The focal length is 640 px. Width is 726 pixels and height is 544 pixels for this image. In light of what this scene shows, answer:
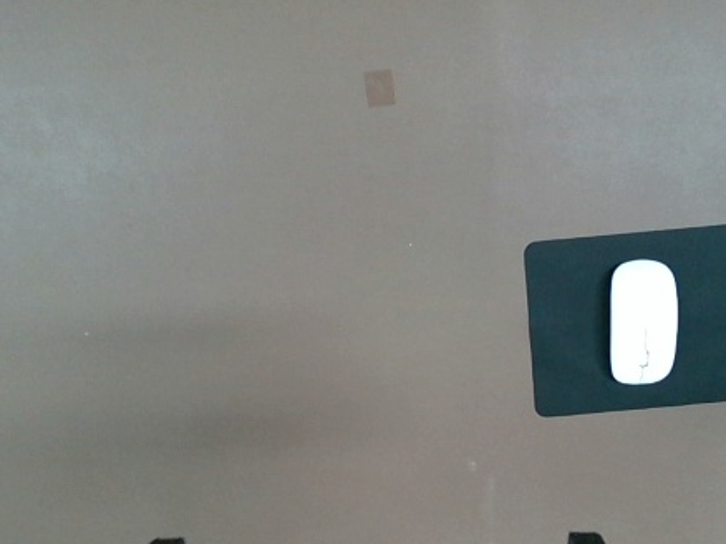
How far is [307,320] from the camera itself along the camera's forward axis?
0.586m

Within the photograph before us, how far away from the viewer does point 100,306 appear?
603 millimetres

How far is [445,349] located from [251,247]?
0.195 meters

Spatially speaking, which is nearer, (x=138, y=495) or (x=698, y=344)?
(x=698, y=344)

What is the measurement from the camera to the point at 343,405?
1.940ft

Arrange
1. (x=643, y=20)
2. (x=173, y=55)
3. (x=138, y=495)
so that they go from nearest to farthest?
(x=643, y=20)
(x=173, y=55)
(x=138, y=495)

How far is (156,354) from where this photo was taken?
23.74 inches

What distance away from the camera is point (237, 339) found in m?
0.594

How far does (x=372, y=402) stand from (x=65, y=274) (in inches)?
11.80

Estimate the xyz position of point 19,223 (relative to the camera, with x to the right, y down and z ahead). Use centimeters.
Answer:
(-30.5, -4.3, 60.2)

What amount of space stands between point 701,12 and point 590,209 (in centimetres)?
18.7

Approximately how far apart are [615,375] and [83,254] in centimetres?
48.8

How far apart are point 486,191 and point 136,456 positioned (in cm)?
40.7

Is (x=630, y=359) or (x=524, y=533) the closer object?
(x=630, y=359)

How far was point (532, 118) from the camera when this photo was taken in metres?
0.548

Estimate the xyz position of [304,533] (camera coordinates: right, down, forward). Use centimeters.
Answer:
(-5.6, 25.0, 60.9)

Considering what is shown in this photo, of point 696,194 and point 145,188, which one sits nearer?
point 696,194

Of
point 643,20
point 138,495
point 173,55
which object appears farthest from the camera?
point 138,495

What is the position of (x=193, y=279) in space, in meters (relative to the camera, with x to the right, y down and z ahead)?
(-0.151, 0.007, 0.592)

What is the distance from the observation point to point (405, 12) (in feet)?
1.801

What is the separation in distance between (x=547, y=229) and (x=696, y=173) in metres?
0.138

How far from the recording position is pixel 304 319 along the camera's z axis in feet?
1.922

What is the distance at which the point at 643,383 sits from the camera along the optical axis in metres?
0.562
